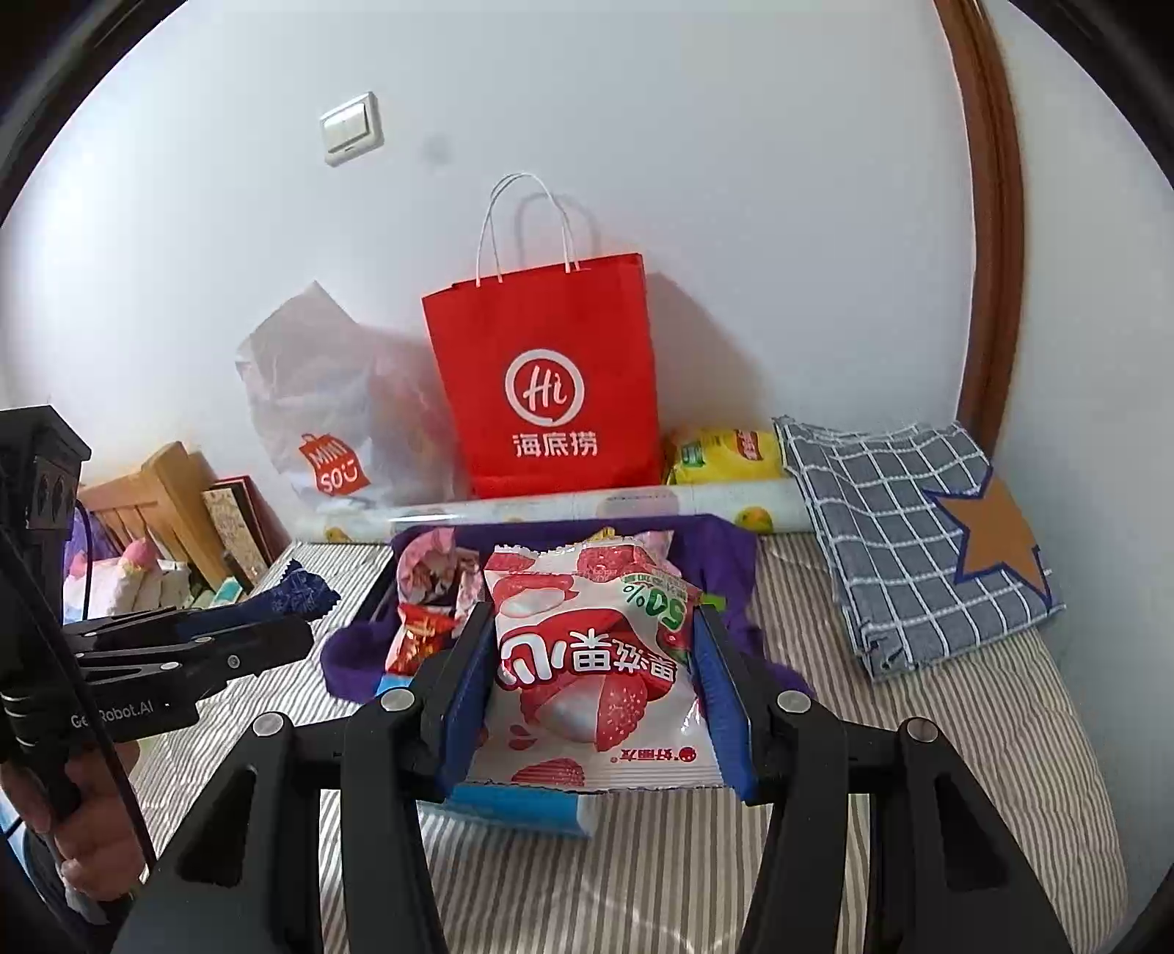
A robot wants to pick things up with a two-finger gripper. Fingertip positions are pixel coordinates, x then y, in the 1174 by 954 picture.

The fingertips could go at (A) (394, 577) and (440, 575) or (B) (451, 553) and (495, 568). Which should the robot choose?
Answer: A

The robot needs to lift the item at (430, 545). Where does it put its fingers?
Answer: [[394, 560], [466, 565]]

